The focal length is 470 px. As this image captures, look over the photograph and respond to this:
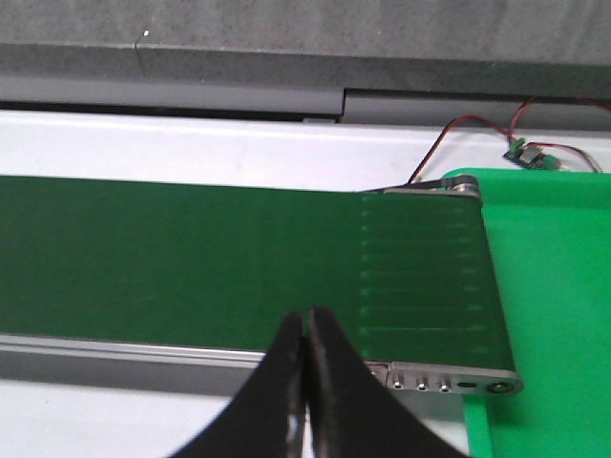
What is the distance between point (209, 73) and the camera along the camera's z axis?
521 millimetres

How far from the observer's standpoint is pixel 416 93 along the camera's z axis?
53.4 cm

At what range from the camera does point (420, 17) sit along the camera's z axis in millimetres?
542

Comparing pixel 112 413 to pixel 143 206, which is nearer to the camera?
pixel 112 413

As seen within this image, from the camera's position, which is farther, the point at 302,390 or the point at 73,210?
the point at 73,210

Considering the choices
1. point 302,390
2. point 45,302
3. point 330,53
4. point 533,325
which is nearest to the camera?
point 302,390

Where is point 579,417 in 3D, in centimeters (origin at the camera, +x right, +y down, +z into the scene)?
(19.1, 13.8, 32.7)

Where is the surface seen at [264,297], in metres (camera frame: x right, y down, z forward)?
(-0.026, 0.055, 0.326)

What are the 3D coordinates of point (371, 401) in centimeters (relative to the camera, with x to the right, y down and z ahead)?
(1.1, 2.8, 7.3)

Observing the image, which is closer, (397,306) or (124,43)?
(397,306)

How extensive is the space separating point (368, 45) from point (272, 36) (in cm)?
10.5

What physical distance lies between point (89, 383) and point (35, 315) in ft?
0.215

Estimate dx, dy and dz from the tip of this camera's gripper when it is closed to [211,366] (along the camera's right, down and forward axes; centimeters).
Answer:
(-6.2, 6.5, 19.1)

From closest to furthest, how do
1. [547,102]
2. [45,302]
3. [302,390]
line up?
[302,390] → [45,302] → [547,102]

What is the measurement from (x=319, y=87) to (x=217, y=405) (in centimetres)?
35.3

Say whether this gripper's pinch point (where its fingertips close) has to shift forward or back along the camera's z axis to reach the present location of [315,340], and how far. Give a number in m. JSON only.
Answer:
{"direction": "back", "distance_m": 0.022}

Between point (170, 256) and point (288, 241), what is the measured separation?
0.089 metres

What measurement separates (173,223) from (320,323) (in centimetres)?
29.0

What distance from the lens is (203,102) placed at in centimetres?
57.1

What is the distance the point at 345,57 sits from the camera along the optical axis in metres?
0.492

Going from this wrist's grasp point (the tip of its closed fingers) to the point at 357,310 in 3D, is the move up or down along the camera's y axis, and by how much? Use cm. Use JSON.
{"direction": "down", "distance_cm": 3.1}

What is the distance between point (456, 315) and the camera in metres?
0.313

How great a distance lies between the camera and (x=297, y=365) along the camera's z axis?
0.285 feet

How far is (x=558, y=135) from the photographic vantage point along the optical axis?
1.784ft

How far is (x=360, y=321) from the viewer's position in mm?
312

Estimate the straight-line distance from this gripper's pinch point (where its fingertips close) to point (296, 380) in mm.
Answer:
34

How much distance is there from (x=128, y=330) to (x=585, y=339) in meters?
0.339
